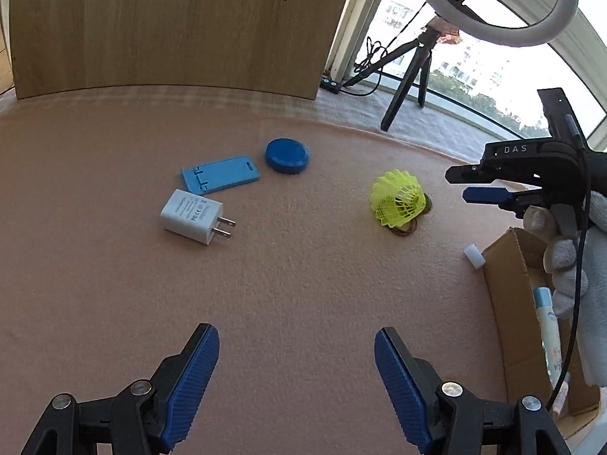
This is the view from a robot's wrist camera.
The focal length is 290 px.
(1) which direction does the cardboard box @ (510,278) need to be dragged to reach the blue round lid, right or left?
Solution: Left.
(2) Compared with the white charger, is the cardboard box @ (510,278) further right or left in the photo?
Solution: Right.
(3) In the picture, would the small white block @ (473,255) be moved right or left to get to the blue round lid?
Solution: Left.
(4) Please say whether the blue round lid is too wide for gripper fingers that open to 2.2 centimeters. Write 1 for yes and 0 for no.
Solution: 1
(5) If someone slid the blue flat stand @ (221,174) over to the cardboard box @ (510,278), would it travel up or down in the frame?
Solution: Down.
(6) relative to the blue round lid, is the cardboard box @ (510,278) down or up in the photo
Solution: Down.
